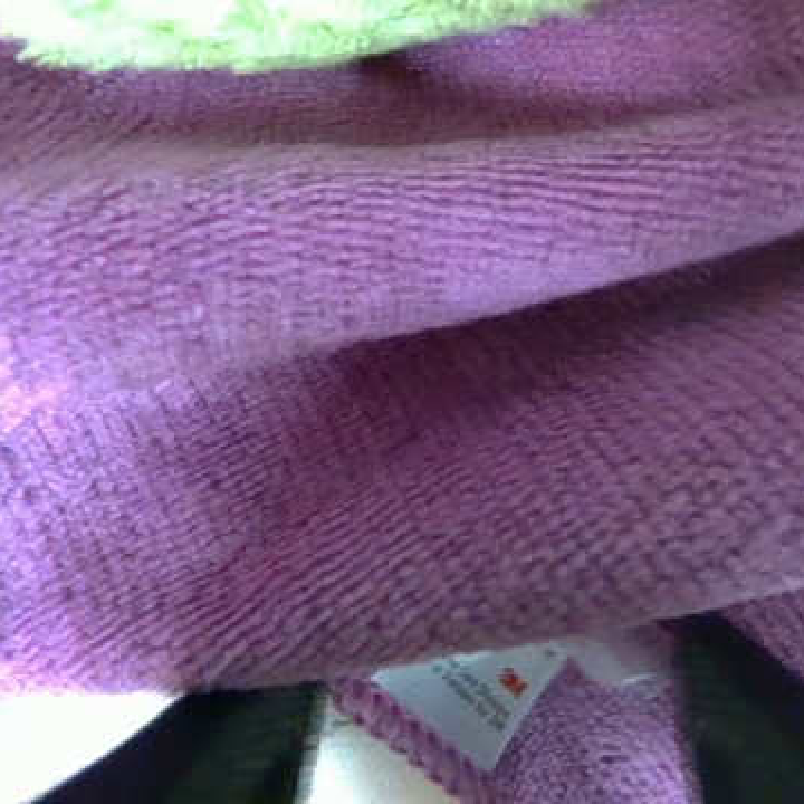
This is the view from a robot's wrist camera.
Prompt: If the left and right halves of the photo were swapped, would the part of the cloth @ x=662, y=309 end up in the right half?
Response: no

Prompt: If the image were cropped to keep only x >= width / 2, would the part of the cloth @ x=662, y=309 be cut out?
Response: no

